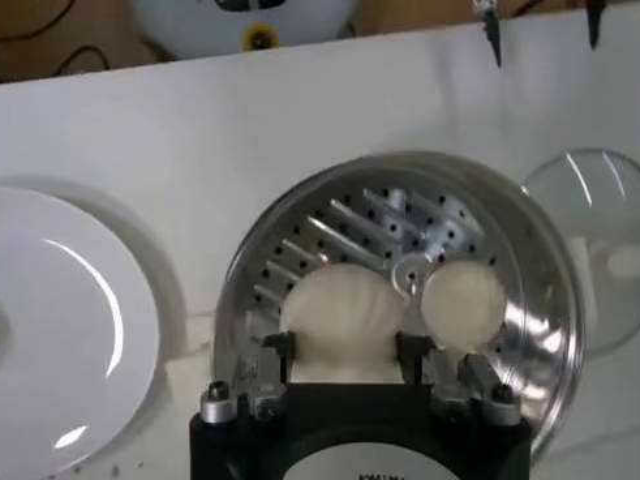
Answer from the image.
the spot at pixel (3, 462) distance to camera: 481 mm
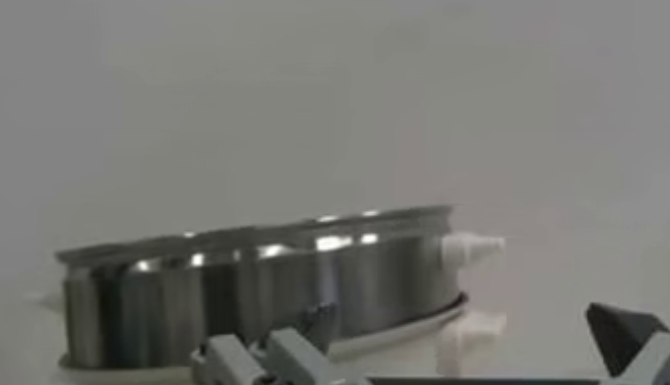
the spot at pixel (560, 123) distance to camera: 748 mm
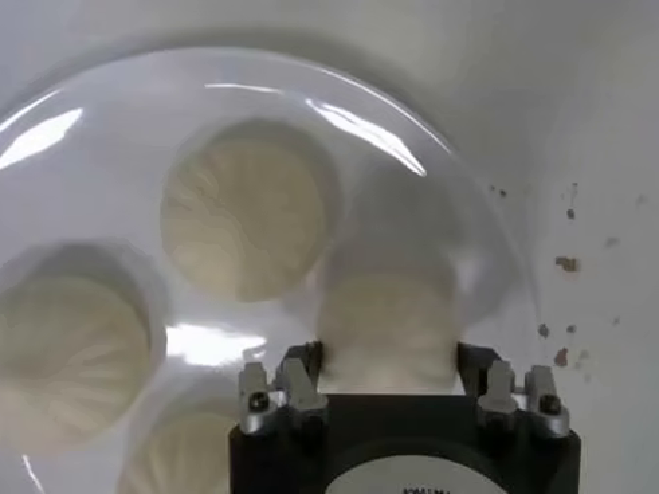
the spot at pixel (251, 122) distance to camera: 231 mm
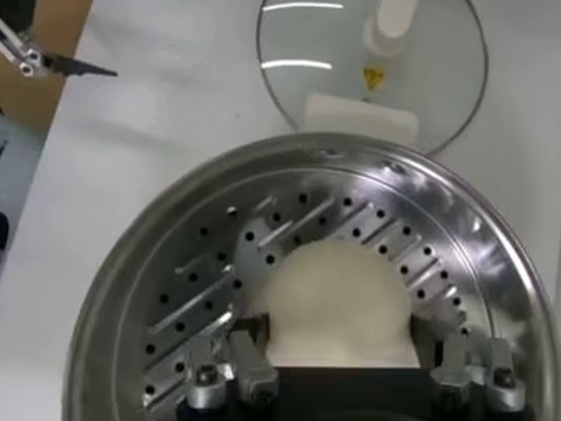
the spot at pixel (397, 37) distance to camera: 493 mm
